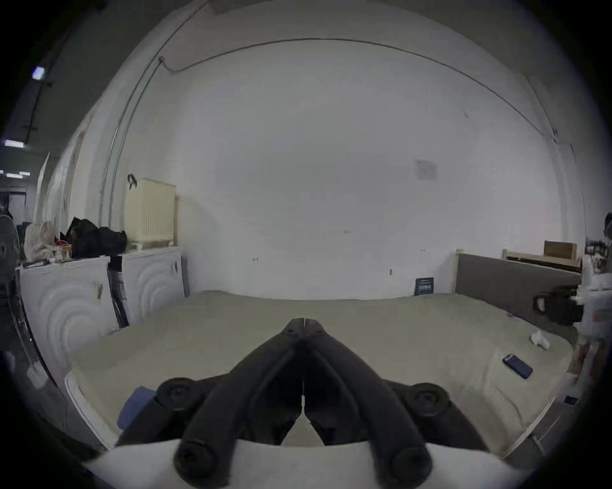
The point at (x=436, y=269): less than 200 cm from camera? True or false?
true
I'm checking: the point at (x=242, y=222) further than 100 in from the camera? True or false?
false
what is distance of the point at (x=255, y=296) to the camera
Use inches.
approx. 51.0 in
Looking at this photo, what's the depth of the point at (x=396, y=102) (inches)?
approx. 44.4 in
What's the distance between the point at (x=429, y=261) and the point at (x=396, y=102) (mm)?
approx. 1386 mm
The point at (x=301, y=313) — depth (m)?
approx. 0.970 m
